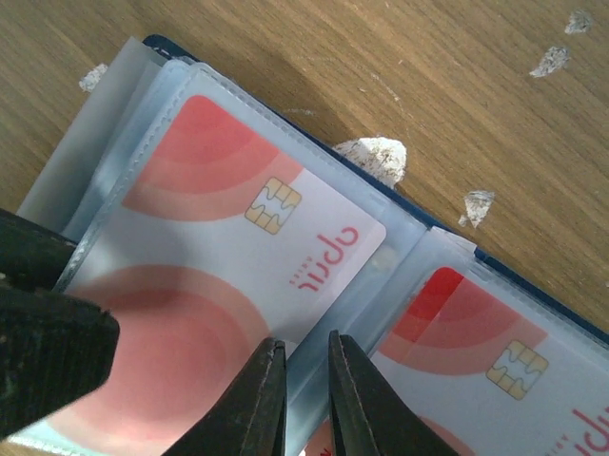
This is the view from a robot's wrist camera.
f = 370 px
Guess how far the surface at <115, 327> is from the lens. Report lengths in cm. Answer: Looks like 6.6 cm.
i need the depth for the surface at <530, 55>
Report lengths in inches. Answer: About 3.6 in from the camera.
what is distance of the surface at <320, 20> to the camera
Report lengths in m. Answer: Approximately 0.095 m.
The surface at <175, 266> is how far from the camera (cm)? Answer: Roughly 8.6 cm.
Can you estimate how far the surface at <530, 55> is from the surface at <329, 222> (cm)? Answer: My estimate is 6.5 cm.
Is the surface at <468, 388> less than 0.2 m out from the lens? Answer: yes
